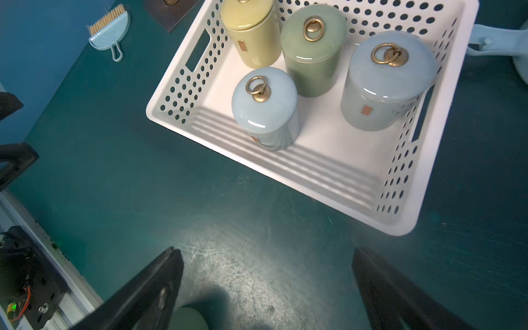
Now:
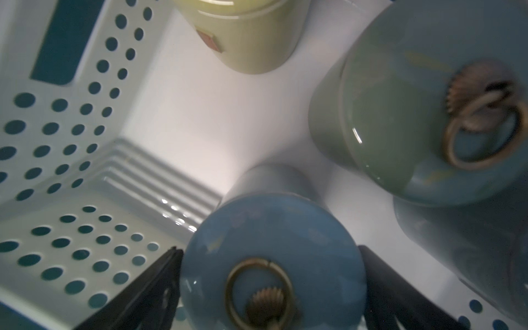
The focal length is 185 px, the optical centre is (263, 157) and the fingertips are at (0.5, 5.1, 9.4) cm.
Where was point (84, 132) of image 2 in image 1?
[191, 94]
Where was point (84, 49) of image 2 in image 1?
[199, 60]
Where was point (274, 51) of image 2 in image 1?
[264, 50]
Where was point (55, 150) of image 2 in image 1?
[182, 97]
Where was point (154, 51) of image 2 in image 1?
[219, 68]
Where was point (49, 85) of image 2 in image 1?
[188, 69]
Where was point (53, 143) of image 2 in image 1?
[183, 93]
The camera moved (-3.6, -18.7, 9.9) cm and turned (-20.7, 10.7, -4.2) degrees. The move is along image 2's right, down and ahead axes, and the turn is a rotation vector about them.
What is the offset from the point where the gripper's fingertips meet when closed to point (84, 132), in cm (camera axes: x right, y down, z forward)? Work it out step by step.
In image 1: (191, 94)
Lens distortion: small, but non-square pixels can throw off triangulation
Estimated depth ≈ 12.5 cm
Right of the camera = (x - centre x) * depth / focal length = (84 - 263) * 12.5 / 185 = -12.1 cm
Down from the camera = (y - centre y) * depth / focal length = (132 - 157) * 12.5 / 185 = -1.7 cm
Offset = (right, down, depth) - fingertips = (-12.1, -1.7, 12.5) - (0.5, 5.1, 9.4) = (-12.6, -6.8, 3.1) cm
Would closing now pinch that exact spot? no
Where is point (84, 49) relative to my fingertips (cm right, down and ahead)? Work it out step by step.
In image 1: (199, 60)
Lens distortion: small, but non-square pixels can throw off triangulation
Estimated depth ≈ 10.3 cm
Right of the camera ≈ -10.0 cm
Down from the camera ≈ -5.6 cm
Offset = (right, down, depth) - fingertips = (-10.0, -5.6, 10.3) - (0.5, 5.1, 9.4) = (-10.5, -10.7, 0.9) cm
Would closing now pinch that exact spot? no
